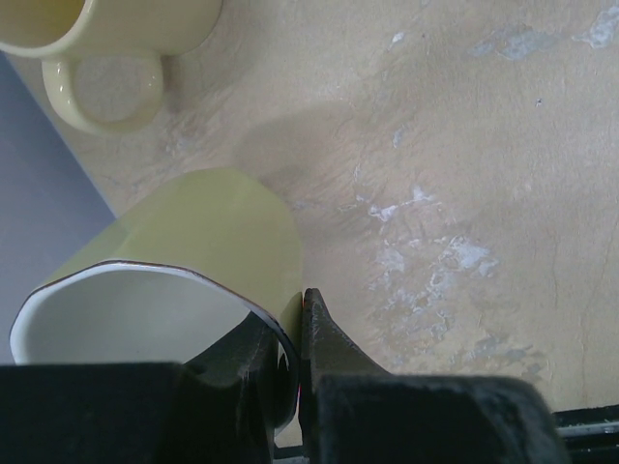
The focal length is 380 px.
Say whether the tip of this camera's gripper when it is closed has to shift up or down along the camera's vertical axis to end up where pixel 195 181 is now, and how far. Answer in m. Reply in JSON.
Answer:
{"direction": "up", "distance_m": 0.048}

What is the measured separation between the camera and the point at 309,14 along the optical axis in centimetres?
20.2

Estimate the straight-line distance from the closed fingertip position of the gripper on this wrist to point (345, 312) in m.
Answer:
0.143

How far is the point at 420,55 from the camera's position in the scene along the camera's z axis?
19.9 cm

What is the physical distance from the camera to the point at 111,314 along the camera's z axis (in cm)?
13.8

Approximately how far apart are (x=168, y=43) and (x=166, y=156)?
0.082 meters

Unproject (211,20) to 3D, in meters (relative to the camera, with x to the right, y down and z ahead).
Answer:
(-0.058, -0.121, 0.210)

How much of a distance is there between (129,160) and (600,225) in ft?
1.007

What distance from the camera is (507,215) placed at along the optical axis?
225 millimetres

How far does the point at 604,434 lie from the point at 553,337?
0.108m

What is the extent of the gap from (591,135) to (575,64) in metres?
0.038

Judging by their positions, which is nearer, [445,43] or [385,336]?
[445,43]

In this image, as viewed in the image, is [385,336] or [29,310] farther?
[385,336]

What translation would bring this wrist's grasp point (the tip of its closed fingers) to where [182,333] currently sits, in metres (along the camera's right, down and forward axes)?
(-0.046, 0.016, 0.006)

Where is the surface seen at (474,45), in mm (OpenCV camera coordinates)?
(83, -98, 192)

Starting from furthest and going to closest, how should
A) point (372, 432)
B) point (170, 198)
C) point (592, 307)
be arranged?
point (592, 307)
point (170, 198)
point (372, 432)

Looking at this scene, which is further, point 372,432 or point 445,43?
point 445,43

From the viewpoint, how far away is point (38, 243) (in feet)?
0.881

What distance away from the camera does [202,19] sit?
0.202 meters

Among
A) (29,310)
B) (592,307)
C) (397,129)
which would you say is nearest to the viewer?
(29,310)

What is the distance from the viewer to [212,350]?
0.282ft

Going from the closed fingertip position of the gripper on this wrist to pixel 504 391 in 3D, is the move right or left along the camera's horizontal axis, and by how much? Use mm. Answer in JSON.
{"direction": "right", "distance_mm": 25}

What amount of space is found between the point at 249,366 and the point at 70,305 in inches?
3.11

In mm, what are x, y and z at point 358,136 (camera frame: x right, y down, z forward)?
(26, -59, 225)

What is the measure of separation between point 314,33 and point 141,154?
0.475ft

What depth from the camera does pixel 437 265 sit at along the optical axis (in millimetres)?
250

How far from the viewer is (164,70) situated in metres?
0.233
